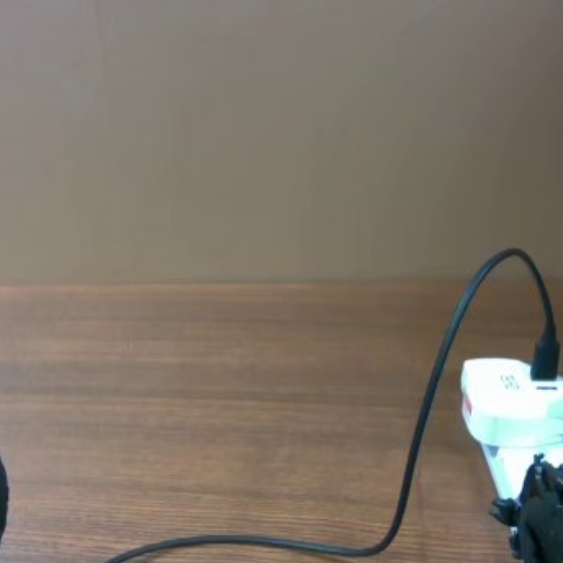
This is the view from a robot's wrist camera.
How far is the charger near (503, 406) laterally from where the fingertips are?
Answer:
right 146 mm
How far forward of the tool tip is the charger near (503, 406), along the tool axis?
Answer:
195 mm
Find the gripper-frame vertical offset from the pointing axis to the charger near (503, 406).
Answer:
down 127 mm
